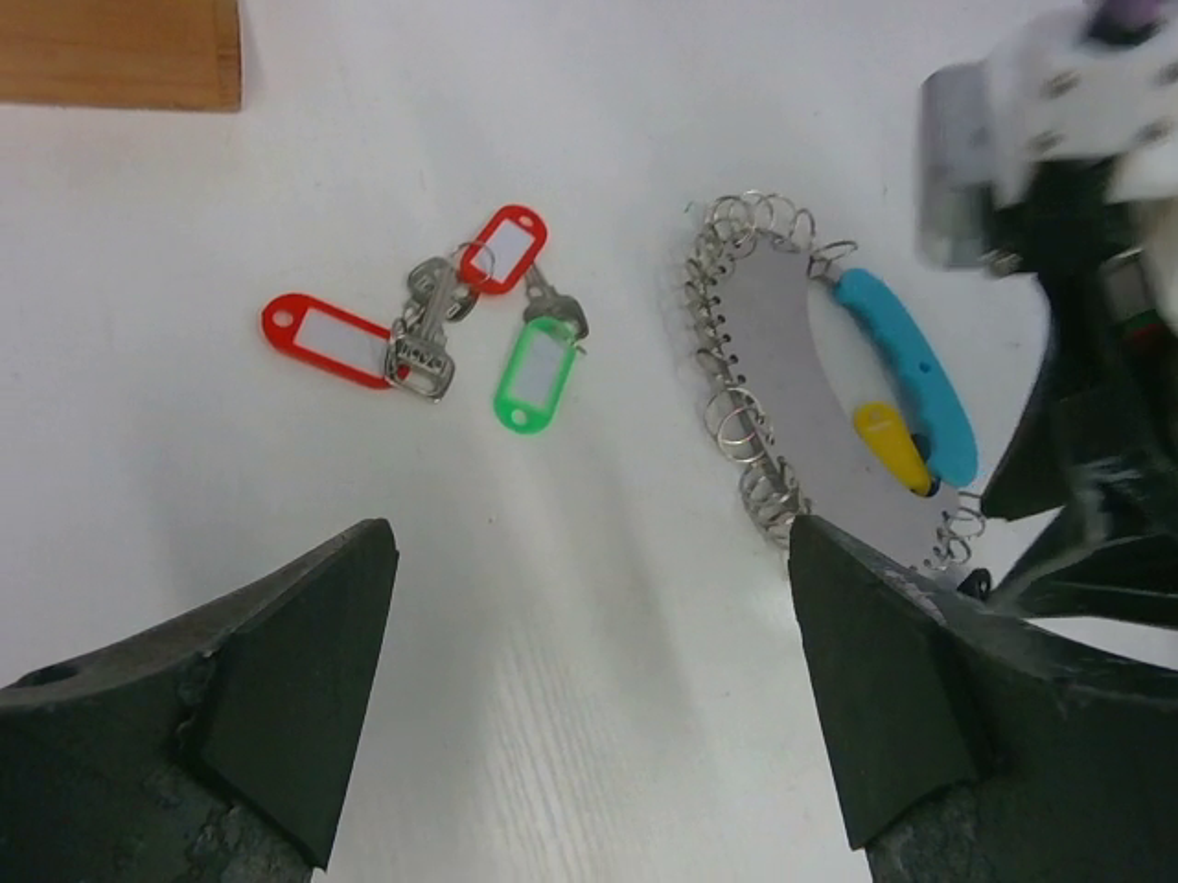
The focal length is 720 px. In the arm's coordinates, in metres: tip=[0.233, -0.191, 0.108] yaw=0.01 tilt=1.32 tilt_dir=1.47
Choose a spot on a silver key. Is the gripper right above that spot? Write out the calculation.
Silver key: pixel (545, 302)
Where the gripper would land: (471, 611)
Error right in the image ≈ 0.019 m
Error up in the image ≈ 0.119 m
Image right, in the arm's axes = (cos(yaw), sin(yaw)) = (cos(0.01), sin(0.01)) = (1.000, 0.010)
Image up, in the arm's axes = (-sin(yaw), cos(yaw)) = (-0.010, 1.000)
Move = error right * image right + error up * image up = 0.019 * (1.000, 0.010) + 0.119 * (-0.010, 1.000) = (0.018, 0.119) m
Goal = tip + move = (0.233, -0.191) + (0.018, 0.119) = (0.251, -0.072) m
Distance to move = sqrt(0.018^2 + 0.119^2) = 0.120 m
Lined up (within 0.02 m)? 0.120 >= 0.02, so no
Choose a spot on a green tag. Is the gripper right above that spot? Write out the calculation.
Green tag: pixel (534, 381)
Where the gripper would land: (471, 611)
Error right in the image ≈ 0.017 m
Error up in the image ≈ 0.084 m
Image right, in the arm's axes = (cos(yaw), sin(yaw)) = (cos(0.01), sin(0.01)) = (1.000, 0.010)
Image up, in the arm's axes = (-sin(yaw), cos(yaw)) = (-0.010, 1.000)
Move = error right * image right + error up * image up = 0.017 * (1.000, 0.010) + 0.084 * (-0.010, 1.000) = (0.016, 0.084) m
Goal = tip + move = (0.233, -0.191) + (0.016, 0.084) = (0.249, -0.107) m
Distance to move = sqrt(0.016^2 + 0.084^2) = 0.086 m
Lined up (within 0.02 m)? 0.086 >= 0.02, so no
